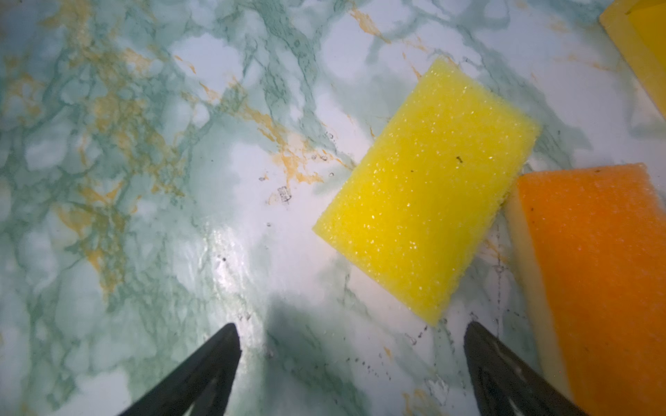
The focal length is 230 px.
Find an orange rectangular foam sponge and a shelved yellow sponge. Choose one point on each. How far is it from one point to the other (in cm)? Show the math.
Orange rectangular foam sponge: at (586, 217), depth: about 12.2 cm
Shelved yellow sponge: at (406, 220), depth: about 11.3 cm
Offset across the image: about 9.7 cm
Depth offset = 12.2 - 11.3 = 0.9 cm
Total distance = sqrt(offset across the image^2 + depth offset^2) = sqrt(9.7^2 + 0.9^2) = 9.7 cm
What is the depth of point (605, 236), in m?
0.12
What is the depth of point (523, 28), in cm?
17.4
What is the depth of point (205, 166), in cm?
13.7
